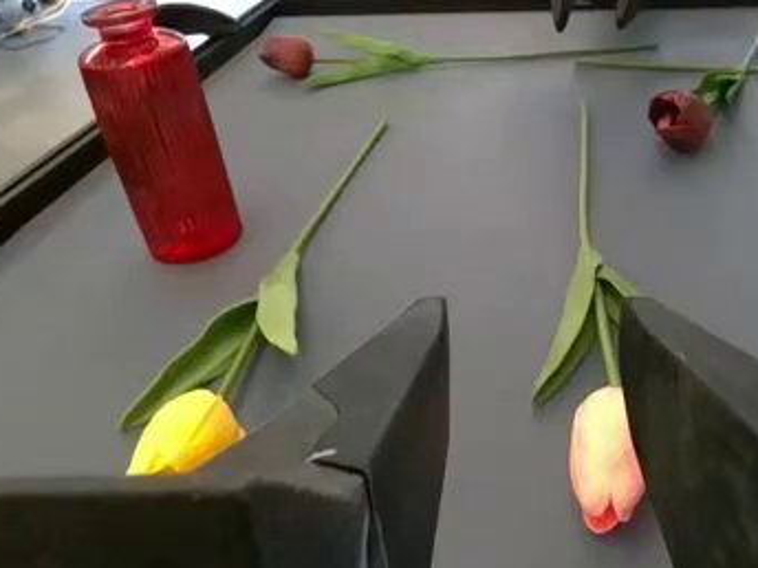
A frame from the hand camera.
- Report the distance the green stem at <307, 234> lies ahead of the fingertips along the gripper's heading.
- Looks like 273 millimetres.
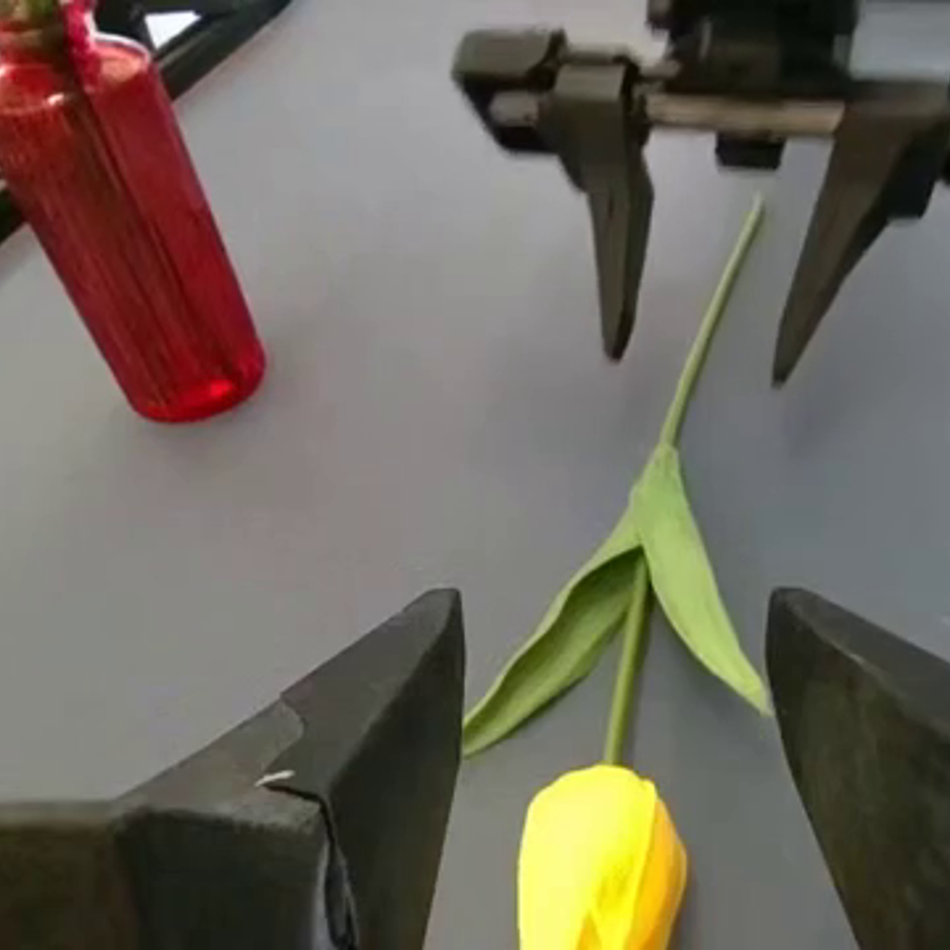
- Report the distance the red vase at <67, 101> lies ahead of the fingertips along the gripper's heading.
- Looks like 158 millimetres.
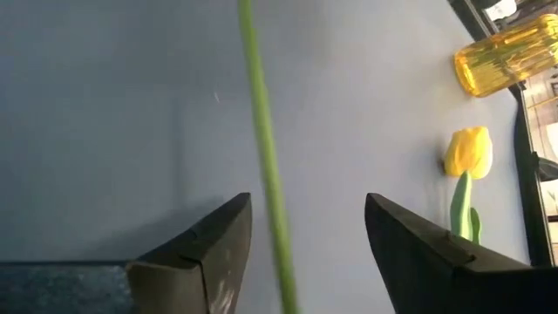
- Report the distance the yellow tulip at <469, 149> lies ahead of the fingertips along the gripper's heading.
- Looks like 126 millimetres.
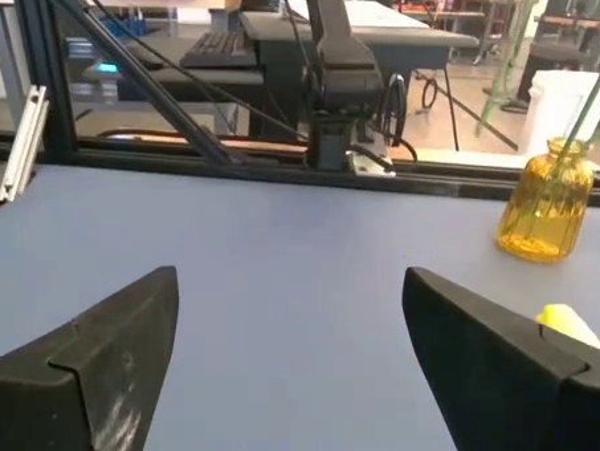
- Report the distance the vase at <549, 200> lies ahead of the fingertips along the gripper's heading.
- Looks like 270 millimetres.
